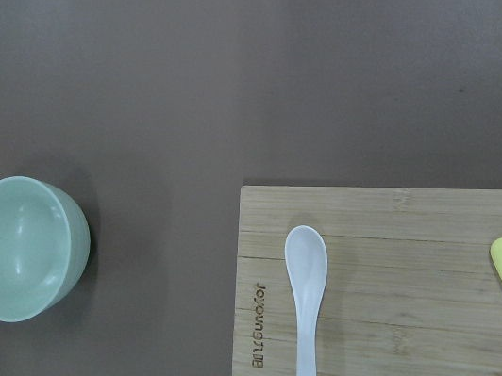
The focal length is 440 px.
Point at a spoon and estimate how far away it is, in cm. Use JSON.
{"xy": [305, 246], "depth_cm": 36.2}
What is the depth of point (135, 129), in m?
0.45
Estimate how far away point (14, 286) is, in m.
0.44
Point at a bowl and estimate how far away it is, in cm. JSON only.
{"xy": [44, 235], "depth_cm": 45.8}
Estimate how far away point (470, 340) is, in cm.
33.2
